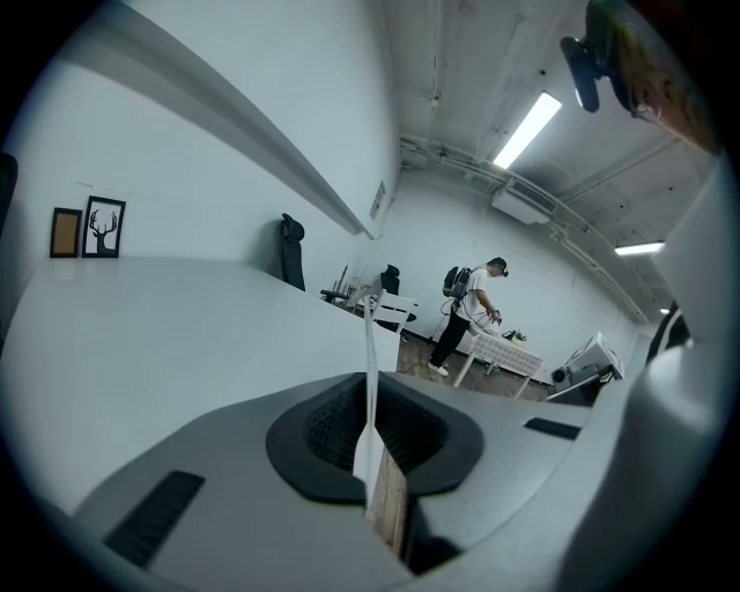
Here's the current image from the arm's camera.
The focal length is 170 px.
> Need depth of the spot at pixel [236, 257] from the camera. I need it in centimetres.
Maybe 84.3 centimetres.
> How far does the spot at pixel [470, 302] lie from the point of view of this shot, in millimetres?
1829 millimetres or so.
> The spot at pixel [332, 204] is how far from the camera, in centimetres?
Roughly 150.2 centimetres.
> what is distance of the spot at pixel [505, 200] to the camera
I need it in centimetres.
It's about 210.4 centimetres away.
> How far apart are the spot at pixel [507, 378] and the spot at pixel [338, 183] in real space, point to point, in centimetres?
Approximately 373.8 centimetres.
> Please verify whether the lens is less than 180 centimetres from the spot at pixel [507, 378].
Nope
